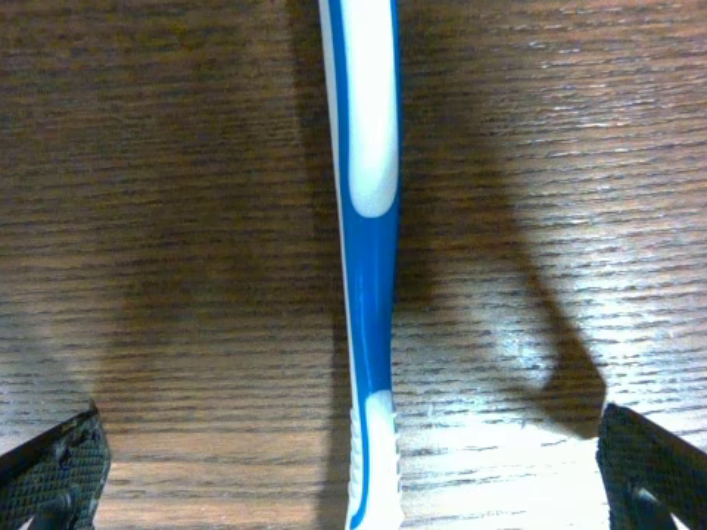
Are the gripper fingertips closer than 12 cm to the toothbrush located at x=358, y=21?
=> Yep
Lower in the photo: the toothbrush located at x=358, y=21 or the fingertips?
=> The fingertips
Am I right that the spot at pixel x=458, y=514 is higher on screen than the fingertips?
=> Nope
